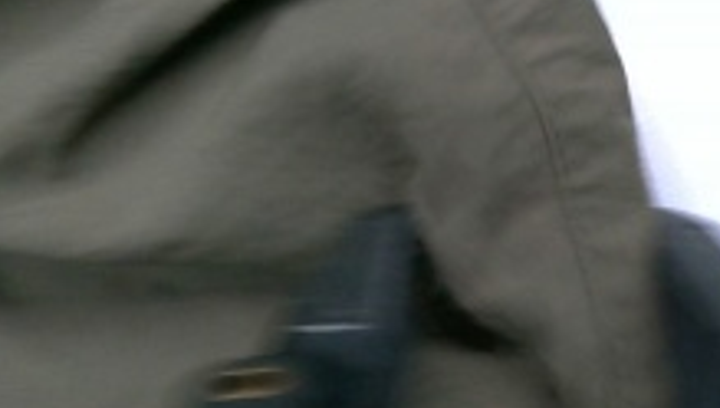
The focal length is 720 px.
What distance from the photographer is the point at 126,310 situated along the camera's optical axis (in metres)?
0.133

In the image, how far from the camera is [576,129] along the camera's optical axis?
0.098m

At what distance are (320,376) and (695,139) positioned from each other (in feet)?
0.319

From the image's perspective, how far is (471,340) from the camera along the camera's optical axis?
0.108m

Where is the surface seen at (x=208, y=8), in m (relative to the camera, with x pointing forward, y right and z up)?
(0.137, -0.027, 0.036)

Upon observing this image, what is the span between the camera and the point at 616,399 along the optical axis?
8.6cm

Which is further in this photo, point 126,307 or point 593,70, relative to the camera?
point 126,307

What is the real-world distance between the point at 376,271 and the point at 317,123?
4.1cm

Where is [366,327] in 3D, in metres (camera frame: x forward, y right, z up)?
(0.075, 0.001, -0.013)

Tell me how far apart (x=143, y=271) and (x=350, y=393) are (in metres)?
0.065

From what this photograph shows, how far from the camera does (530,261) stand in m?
0.095

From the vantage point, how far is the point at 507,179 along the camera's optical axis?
0.100 metres

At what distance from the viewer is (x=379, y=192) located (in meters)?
0.118

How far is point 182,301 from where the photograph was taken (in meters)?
0.131

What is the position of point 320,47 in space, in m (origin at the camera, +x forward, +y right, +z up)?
(0.120, -0.006, 0.026)

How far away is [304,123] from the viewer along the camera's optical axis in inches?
4.71

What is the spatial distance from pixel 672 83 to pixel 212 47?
0.092 meters

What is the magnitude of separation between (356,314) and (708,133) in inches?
3.68

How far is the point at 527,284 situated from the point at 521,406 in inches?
0.73

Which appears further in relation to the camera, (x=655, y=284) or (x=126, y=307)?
(x=126, y=307)
